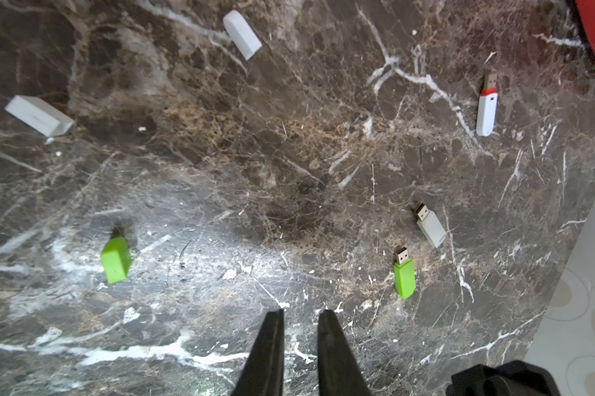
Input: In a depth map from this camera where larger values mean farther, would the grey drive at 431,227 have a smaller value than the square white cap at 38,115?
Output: no
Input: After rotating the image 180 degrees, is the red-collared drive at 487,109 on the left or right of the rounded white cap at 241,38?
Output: left
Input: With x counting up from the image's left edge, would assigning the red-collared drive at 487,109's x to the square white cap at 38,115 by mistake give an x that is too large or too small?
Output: too large
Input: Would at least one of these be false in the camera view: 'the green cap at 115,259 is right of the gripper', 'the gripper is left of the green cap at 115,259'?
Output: yes
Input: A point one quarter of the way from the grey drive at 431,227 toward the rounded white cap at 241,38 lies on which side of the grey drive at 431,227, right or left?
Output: left
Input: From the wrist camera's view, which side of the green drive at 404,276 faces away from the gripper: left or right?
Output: right
